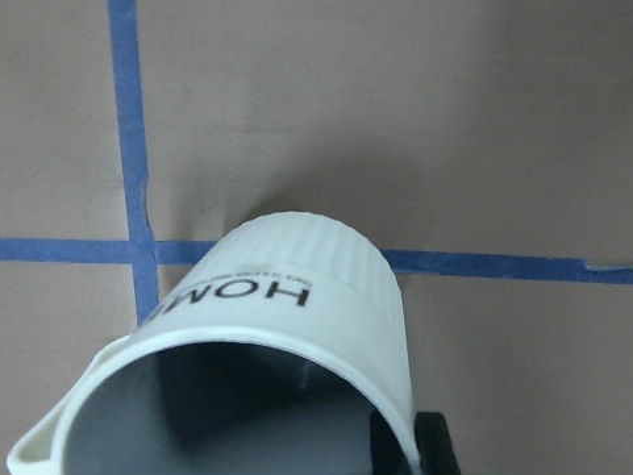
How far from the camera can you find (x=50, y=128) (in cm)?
23.9

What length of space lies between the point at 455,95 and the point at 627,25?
6.4 centimetres

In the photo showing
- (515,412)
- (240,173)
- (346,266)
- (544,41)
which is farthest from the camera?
(515,412)

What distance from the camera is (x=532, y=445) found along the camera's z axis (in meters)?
0.263

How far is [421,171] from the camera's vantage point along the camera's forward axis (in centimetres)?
23.0

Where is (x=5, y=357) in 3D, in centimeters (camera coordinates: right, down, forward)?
(-13.3, 5.1, 27.2)

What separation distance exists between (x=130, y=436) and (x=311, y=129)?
0.397ft

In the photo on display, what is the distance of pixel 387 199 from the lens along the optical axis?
235 mm

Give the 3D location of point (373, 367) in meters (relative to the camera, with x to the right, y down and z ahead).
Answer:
(0.013, 0.029, 0.136)

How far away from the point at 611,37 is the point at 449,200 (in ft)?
0.266

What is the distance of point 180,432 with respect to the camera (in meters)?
0.196

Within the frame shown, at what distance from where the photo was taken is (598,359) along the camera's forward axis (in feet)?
0.811

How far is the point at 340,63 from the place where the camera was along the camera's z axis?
221mm

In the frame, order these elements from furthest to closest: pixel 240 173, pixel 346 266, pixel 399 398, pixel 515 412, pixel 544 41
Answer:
pixel 515 412
pixel 240 173
pixel 544 41
pixel 346 266
pixel 399 398

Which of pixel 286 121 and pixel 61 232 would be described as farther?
pixel 61 232

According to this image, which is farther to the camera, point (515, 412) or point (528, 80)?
point (515, 412)

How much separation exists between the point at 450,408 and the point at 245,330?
160mm

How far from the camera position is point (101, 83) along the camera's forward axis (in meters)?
0.231

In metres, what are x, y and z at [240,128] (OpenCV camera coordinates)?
(-0.029, -0.041, 0.232)

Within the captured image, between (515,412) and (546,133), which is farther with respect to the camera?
(515,412)

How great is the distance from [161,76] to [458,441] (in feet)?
0.637

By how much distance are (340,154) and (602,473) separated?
18.3cm

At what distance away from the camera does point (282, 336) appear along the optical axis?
129mm
